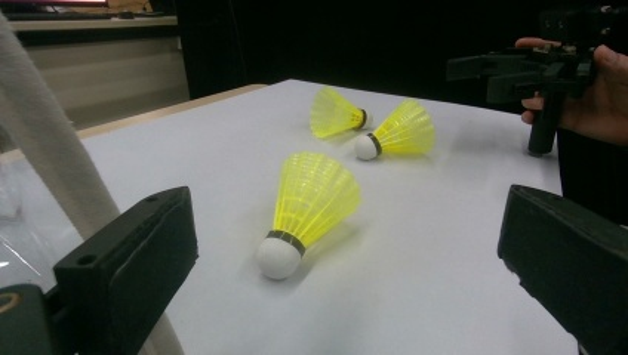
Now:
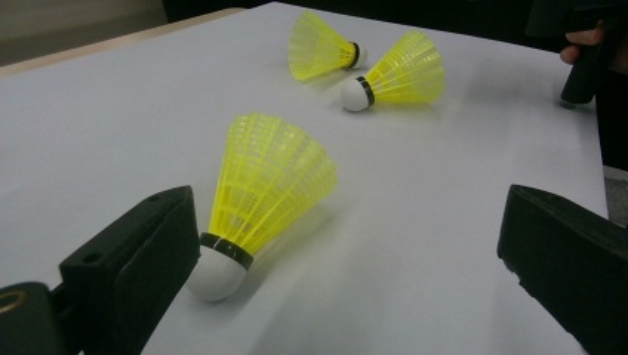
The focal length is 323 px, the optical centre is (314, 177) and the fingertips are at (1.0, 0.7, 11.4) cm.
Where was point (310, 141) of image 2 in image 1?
[343, 169]
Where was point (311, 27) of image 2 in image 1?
[329, 98]
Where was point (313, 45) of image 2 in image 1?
[330, 111]
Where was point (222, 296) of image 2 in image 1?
[285, 275]
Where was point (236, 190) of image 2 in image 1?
[293, 201]
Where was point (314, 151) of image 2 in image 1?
[346, 176]
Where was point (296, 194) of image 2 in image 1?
[334, 205]
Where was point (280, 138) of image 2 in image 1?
[323, 166]
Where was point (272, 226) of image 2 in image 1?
[319, 227]
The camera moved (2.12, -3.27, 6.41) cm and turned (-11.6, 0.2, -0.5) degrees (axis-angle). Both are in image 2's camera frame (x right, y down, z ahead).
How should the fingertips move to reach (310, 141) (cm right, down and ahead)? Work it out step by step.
Same point in image 1: (343, 169)
Lens distortion: small
Without the rotation = (343, 169) rotated by (11.6, -0.2, 0.5) degrees = (343, 103)
Parallax in y = 103 − 141 = -38 px
Pixels from centre = 103 − 177 = -74 px
Depth = (focal length × move down − pixels from centre × move ahead) ÷ parallax = (323 × (-3.27) − (-74) × 6.41) ÷ (-38) = (-1056.21 − (-474.34)) ÷ (-38) = -581.87 ÷ (-38) = 15.3 cm
Right of the camera = (x − centre x) × depth ÷ focal length = (310 − 314) × 15.3 ÷ 323 = -0.2 cm
Down from the camera = (y − centre y) × depth ÷ focal length = (141 − 177) × 15.3 ÷ 323 = -1.7 cm
Offset = (right, down, depth) − fingertips = (-0.2, -1.7, 15.3) − (1.0, 0.7, 11.4) = (-1.2, -2.4, 3.9) cm
Would closing now pinch that exact spot? no
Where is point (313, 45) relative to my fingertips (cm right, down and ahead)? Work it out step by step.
Same point in image 1: (330, 111)
Lens distortion: small
Without the rotation = (330, 111) rotated by (11.6, -0.2, 0.5) degrees = (331, 39)
Parallax in x = 331 − 313 = 18 px
Pixels from centre = 331 − 314 = 17 px
Depth = (focal length × move right − pixels from centre × move ahead) ÷ parallax = (323 × 2.12 − 17 × 6.41) ÷ 18 = (684.76 − 108.97) ÷ 18 = 575.79 ÷ 18 = 32.0 cm
Right of the camera = (x − centre x) × depth ÷ focal length = (313 − 314) × 32.0 ÷ 323 = -0.1 cm
Down from the camera = (y − centre y) × depth ÷ focal length = (45 − 177) × 32.0 ÷ 323 = -13.1 cm
Offset = (right, down, depth) − fingertips = (-0.1, -13.1, 32.0) − (1.0, 0.7, 11.4) = (-1.1, -13.8, 20.6) cm
Would closing now pinch that exact spot? no
